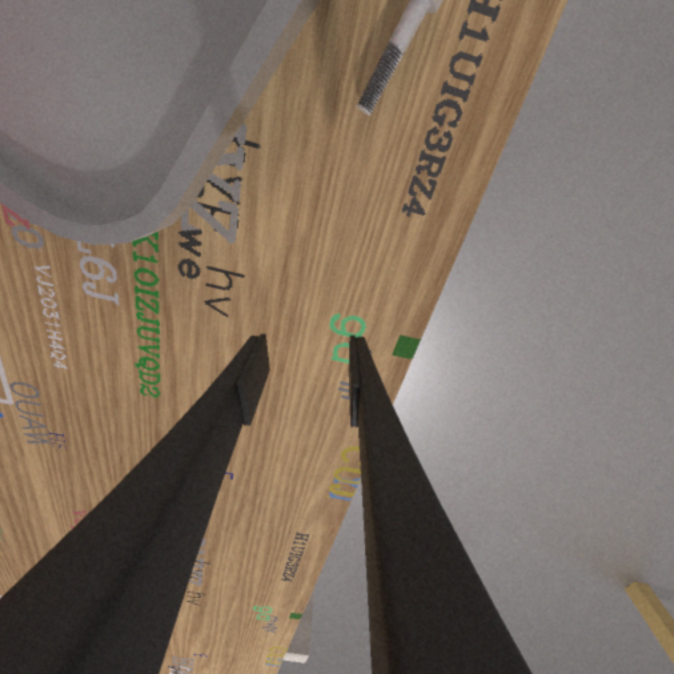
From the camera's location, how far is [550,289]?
2.904 ft

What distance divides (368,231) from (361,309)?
3.5 cm

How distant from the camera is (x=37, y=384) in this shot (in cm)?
16.8

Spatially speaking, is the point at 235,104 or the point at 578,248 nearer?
the point at 235,104

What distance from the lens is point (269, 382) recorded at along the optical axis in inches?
6.43

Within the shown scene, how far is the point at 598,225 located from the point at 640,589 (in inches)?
76.05

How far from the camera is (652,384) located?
1.035 m

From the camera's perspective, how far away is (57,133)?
109mm

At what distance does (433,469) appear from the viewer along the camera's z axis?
4.131 feet

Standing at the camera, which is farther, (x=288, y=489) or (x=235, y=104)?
(x=288, y=489)

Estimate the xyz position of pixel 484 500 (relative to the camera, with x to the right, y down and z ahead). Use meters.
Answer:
(0.626, 0.691, 1.343)

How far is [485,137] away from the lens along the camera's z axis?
108mm

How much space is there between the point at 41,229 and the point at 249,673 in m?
0.477

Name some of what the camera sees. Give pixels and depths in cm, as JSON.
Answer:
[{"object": "bolt", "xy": [422, 1], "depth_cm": 8.6}]

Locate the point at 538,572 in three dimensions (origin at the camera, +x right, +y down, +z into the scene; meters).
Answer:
(1.018, 1.182, 1.604)

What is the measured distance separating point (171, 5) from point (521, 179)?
878 mm

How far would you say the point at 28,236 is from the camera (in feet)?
0.425

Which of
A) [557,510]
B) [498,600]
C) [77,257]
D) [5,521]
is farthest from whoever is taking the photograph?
[498,600]
